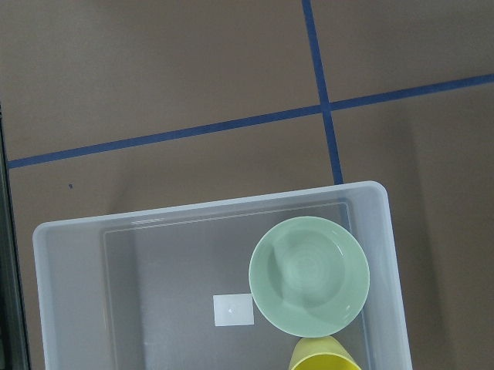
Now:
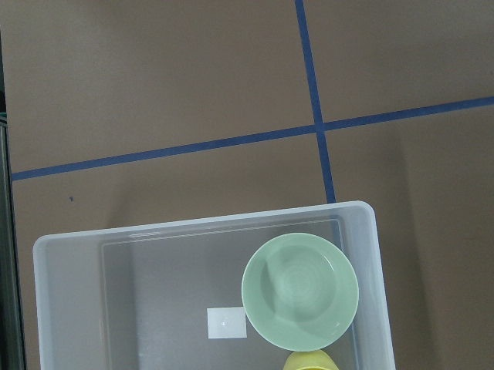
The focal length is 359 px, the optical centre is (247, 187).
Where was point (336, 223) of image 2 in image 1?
[344, 206]
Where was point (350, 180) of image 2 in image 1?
[358, 162]
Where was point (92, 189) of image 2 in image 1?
[91, 176]
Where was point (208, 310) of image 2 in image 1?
[215, 297]
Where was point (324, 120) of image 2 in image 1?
[330, 100]
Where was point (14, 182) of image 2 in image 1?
[10, 170]
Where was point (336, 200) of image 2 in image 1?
[343, 181]
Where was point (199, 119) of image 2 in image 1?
[201, 101]
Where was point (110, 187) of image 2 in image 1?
[110, 174]
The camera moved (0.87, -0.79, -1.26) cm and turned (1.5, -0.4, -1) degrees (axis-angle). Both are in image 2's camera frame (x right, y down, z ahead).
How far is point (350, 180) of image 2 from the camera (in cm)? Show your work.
In image 1: (358, 162)
Lens distortion: small
With the camera's turn undone = (358, 162) rotated by (-1.5, 0.4, 1) degrees = (361, 173)
Shift in x = 361 − 350 = 11 px
Pixels from centre = 361 − 247 = 114 px
Depth = (focal length × move right − pixels from centre × move ahead) ÷ shift = (359 × 0.87 − 114 × (-1.26)) ÷ 11 = (312.33 − (-143.64)) ÷ 11 = 455.97 ÷ 11 = 41.5 cm
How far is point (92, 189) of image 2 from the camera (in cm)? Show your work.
In image 1: (91, 176)
Lens distortion: small
With the camera's turn undone = (91, 176) rotated by (-1.5, 0.4, 1) degrees = (94, 183)
Shift in y = 183 − 189 = -6 px, too small to triangulate
Depth by eye ≈ 45.0 cm
